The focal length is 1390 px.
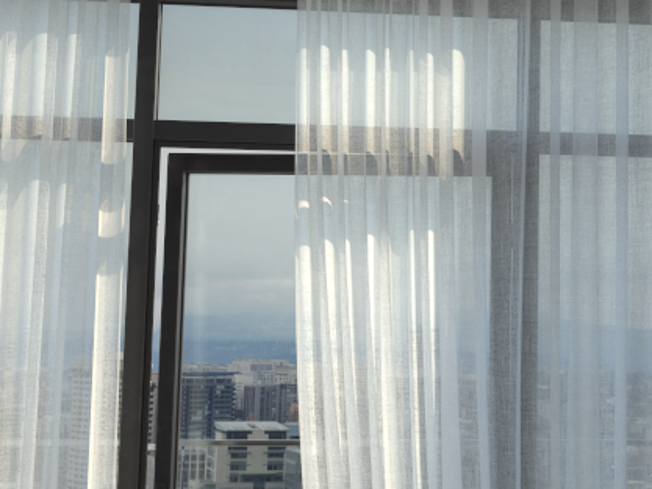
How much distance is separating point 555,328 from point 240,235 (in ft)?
3.58

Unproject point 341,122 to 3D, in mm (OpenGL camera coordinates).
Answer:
(46, 354, -4039)

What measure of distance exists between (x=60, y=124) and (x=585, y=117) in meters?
1.52

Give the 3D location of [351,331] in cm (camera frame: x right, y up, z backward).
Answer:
(8, -25, -407)

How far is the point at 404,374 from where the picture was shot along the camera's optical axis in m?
3.98

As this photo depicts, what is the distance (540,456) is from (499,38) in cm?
125

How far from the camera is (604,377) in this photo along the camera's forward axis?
13.3 feet

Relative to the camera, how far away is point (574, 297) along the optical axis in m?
4.09

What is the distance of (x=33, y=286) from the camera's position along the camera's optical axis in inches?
159

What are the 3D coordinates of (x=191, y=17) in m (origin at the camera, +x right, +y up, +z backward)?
(-0.42, 0.71, -4.38)

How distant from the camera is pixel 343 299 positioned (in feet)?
13.0

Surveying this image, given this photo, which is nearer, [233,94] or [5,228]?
[5,228]

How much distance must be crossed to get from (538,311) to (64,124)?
150 centimetres

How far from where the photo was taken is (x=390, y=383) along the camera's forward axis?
395 cm

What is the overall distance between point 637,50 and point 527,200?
22.8 inches

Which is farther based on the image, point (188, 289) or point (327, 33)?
point (188, 289)

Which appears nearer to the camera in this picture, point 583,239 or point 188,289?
point 583,239

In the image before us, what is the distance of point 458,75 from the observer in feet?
13.8

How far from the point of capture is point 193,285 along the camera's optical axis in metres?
4.52

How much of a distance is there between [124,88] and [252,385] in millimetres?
1036

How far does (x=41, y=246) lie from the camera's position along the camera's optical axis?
13.2 feet
